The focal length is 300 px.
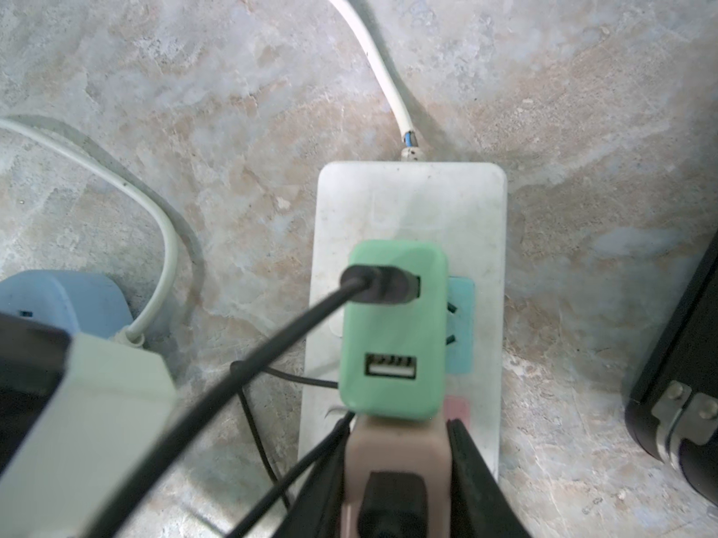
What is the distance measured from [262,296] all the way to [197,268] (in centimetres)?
4.0

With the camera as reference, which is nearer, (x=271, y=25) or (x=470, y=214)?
(x=470, y=214)

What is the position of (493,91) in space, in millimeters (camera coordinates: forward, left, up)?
(145, -68, 84)

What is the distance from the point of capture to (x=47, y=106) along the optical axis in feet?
0.664

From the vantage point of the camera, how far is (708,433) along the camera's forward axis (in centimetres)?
7.8

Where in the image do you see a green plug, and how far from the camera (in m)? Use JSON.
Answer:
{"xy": [393, 325], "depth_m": 0.071}

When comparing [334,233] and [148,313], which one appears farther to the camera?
[148,313]

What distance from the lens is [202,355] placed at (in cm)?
16.6

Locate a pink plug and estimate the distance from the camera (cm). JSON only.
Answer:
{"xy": [393, 448], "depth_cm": 7.1}

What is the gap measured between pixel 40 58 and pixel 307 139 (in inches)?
7.10

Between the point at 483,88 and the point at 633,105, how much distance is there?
0.235 feet

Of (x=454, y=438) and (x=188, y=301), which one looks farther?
(x=188, y=301)

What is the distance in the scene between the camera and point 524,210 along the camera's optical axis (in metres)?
0.137

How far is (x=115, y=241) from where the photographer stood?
7.25 inches

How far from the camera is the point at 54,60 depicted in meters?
0.205

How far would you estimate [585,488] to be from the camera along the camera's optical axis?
0.124 metres

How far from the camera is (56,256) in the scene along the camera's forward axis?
0.191 m

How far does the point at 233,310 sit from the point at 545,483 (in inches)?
6.59

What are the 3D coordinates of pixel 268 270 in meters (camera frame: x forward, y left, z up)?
(0.162, 0.046, 0.000)
